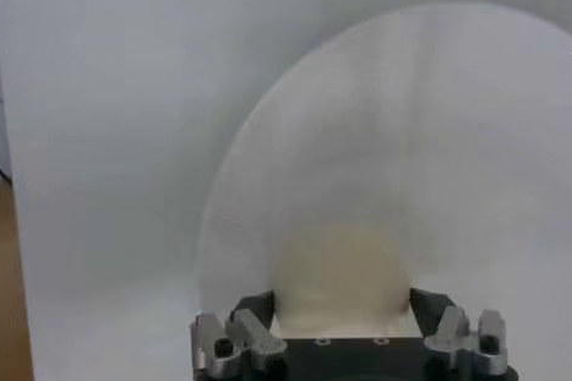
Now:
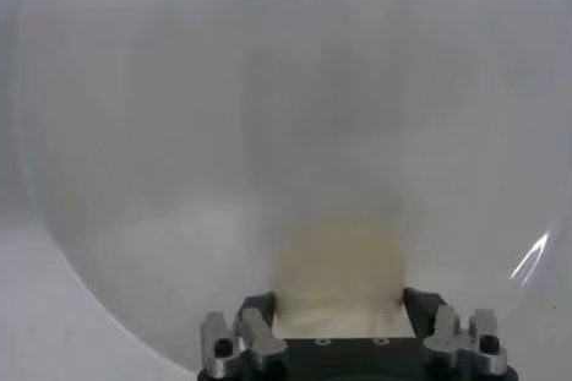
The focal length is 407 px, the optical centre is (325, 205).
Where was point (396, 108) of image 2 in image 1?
[517, 262]
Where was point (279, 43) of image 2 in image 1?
[418, 206]
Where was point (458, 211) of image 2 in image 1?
[570, 358]
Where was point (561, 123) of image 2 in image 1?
out of view
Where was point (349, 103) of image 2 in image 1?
[475, 258]
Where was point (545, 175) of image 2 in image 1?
out of view
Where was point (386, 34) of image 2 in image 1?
[512, 197]
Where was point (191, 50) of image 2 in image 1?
[342, 214]
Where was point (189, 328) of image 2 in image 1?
out of view
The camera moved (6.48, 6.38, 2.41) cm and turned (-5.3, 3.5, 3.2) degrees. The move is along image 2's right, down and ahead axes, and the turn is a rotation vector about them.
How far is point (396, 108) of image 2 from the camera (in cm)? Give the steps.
Match in image 1: (517, 262)
Lens distortion: small
Corrected for the turn = (517, 262) rotated by (5.3, -3.5, -3.2) degrees = (488, 213)
Disparity in y = 213 - 108 = 105 px
Pixels from centre = 213 - 205 = 8 px
Depth = (focal length · move down - pixels from centre · move ahead) / disparity = (407 · 6.38 - 8 · 2.41) / 105 = (2596.66 - 19.28) / 105 = 2577.38 / 105 = 24.5 cm
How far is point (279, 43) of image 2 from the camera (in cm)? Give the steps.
Match in image 1: (418, 206)
Lens distortion: small
Corrected for the turn = (418, 206) rotated by (5.3, -3.5, -3.2) degrees = (391, 164)
Disparity in y = 164 - 43 = 121 px
Pixels from centre = 164 - 205 = -41 px
Depth = (focal length · move down - pixels from centre · move ahead) / disparity = (407 · 6.38 - (-41) · 2.41) / 121 = (2596.66 - (-98.81)) / 121 = 2695.47 / 121 = 22.3 cm
